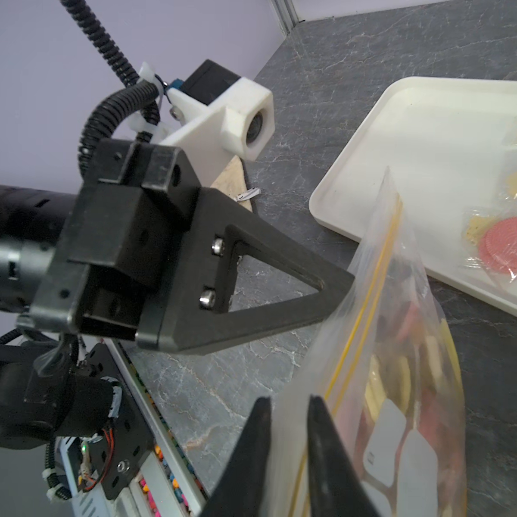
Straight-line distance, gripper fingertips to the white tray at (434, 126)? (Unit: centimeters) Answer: I'd put it at 37.4 cm.
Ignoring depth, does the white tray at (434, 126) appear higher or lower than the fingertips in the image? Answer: The white tray at (434, 126) is higher in the image.
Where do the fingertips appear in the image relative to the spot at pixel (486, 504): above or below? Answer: The fingertips appear above the spot at pixel (486, 504) in the image.
